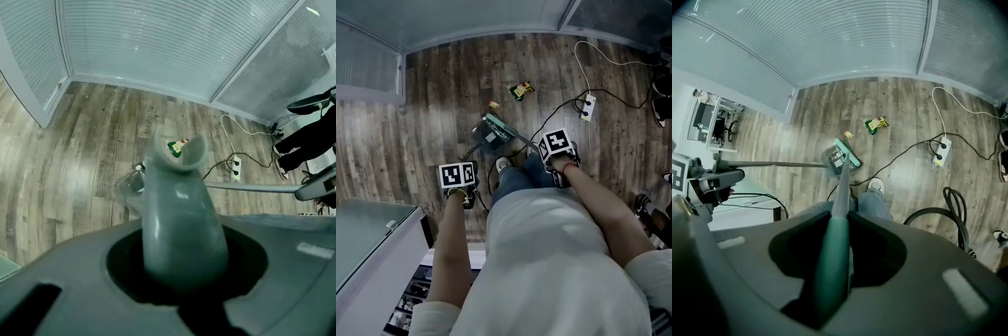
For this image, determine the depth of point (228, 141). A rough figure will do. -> That's 1017 millimetres.
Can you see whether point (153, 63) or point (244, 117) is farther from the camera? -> Point (244, 117) is further away.
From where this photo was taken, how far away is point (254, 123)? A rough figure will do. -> Close to 1260 millimetres.
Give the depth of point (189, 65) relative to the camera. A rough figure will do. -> Around 719 millimetres.
